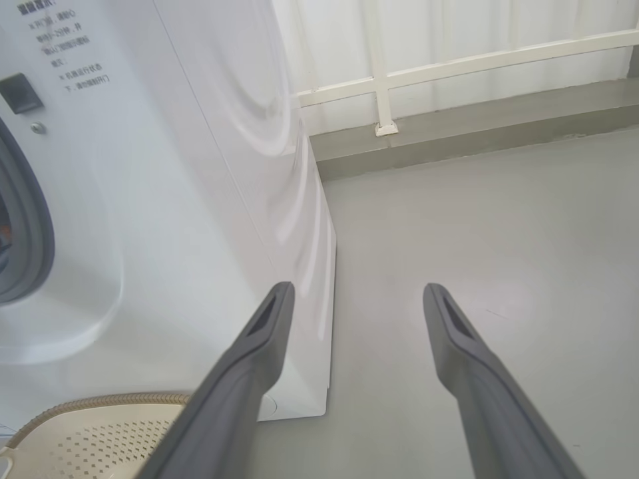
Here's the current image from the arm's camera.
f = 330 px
direct distance the spot at pixel (572, 236)–the white railing at pixel (524, 55)	64 centimetres.
foreground pick, the spot at pixel (589, 304) vs the white railing at pixel (524, 55)	The spot at pixel (589, 304).
the spot at pixel (144, 271) or the spot at pixel (572, 236) in front	The spot at pixel (144, 271).
farther target (the spot at pixel (241, 207), the spot at pixel (452, 219))	The spot at pixel (452, 219).
nearest pick (the spot at pixel (102, 237), the spot at pixel (6, 348))	The spot at pixel (102, 237).
the spot at pixel (241, 207) distance from the spot at pixel (144, 271)	10 centimetres.
